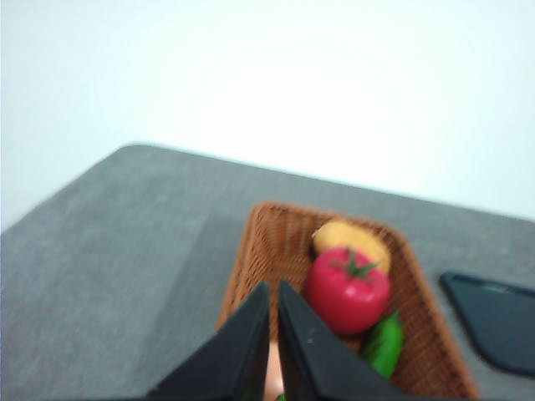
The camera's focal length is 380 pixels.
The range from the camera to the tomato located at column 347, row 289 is 0.35 m.
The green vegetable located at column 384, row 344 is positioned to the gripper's right.
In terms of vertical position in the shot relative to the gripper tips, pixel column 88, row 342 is further down.
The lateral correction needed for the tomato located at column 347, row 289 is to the right.
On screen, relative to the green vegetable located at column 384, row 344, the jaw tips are higher.
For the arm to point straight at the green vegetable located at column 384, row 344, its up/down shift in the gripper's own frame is 0.17 m down.
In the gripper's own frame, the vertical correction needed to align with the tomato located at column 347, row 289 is 0.13 m down.
